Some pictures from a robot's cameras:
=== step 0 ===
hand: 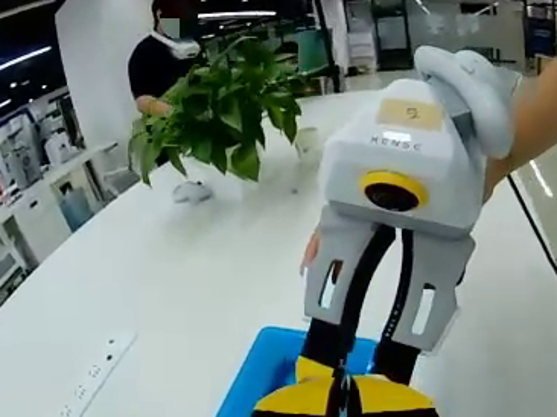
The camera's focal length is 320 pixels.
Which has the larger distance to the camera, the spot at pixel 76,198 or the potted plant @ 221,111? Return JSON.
{"estimate": "spot at pixel 76,198"}

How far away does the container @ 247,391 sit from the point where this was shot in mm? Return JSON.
{"estimate_mm": 267}

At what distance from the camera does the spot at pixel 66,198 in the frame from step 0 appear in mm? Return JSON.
{"estimate_mm": 2930}

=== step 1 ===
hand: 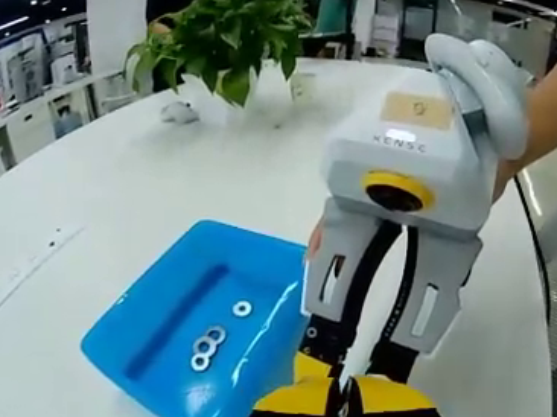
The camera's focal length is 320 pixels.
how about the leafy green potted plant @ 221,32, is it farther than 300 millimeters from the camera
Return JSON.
{"estimate": true}

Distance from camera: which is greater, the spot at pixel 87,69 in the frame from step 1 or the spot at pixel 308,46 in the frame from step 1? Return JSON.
{"estimate": "spot at pixel 87,69 in the frame from step 1"}

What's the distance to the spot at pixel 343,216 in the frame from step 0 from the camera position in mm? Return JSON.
{"estimate_mm": 173}

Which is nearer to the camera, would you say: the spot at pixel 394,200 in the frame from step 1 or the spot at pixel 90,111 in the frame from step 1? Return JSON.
{"estimate": "spot at pixel 394,200 in the frame from step 1"}

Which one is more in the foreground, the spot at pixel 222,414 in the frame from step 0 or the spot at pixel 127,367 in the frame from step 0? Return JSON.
{"estimate": "spot at pixel 222,414 in the frame from step 0"}

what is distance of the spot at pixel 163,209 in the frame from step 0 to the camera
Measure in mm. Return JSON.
{"estimate_mm": 817}

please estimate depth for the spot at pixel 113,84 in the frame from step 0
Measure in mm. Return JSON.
{"estimate_mm": 2830}

